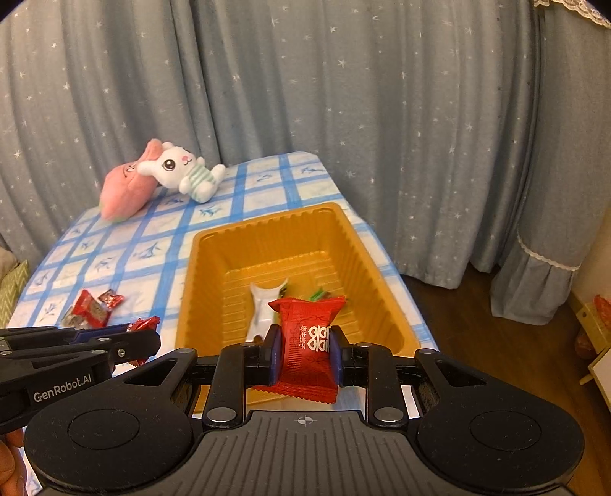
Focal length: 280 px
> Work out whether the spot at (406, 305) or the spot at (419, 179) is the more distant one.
My answer is the spot at (419, 179).
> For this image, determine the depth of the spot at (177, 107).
It's about 0.654 m away.
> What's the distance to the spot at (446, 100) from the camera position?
About 0.788 m.
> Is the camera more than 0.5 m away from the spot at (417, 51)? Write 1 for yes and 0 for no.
1
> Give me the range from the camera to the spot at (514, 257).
Its depth is about 1.007 m.
